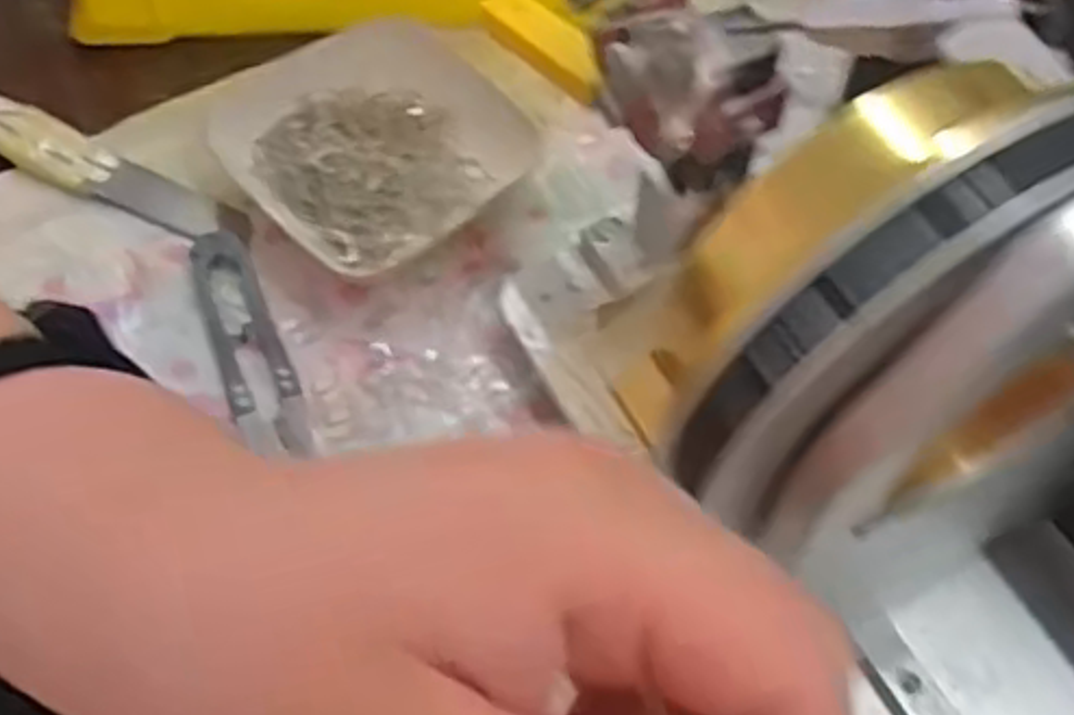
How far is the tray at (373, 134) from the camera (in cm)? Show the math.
Edge pixels: (272, 222), (468, 61)
Real size ≈ 9.5 cm
Size in the image = √((468 - 272)² + (222 - 61)²) = 254 px
Focal length ≈ 1210 px
Distance from the camera = focal length × real size / size in the image = 1210 × 9.5 / 254 = 45.3 cm
